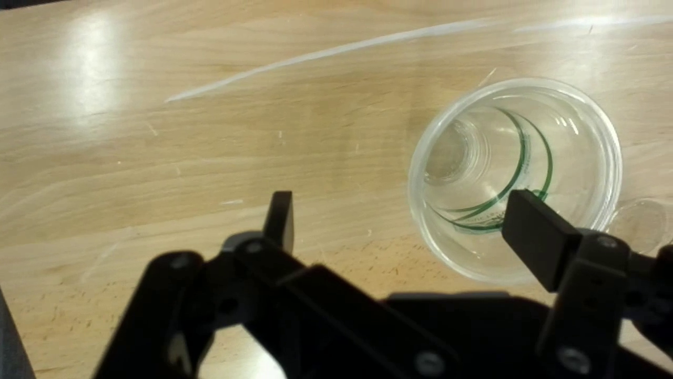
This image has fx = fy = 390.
Q: Range to the point at column 161, row 91? Use m.
A: approximately 0.271 meters
Q: Please determine how far apart the point at column 41, row 218 and the point at column 253, row 332 are. Use m.
A: approximately 0.266 meters
Q: how about the point at column 510, row 127, is it farther than 0.4 meters from the camera
A: no
